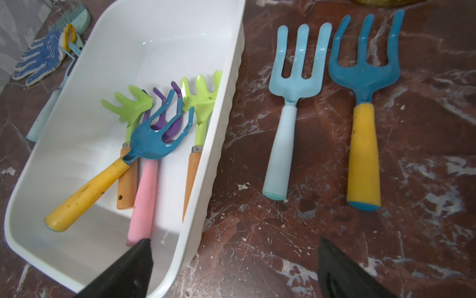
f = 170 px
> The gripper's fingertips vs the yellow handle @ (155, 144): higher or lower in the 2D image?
Lower
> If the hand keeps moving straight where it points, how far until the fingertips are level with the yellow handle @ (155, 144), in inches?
5.8 in
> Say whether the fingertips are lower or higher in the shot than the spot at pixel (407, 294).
Higher
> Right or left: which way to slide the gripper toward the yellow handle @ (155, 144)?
Left
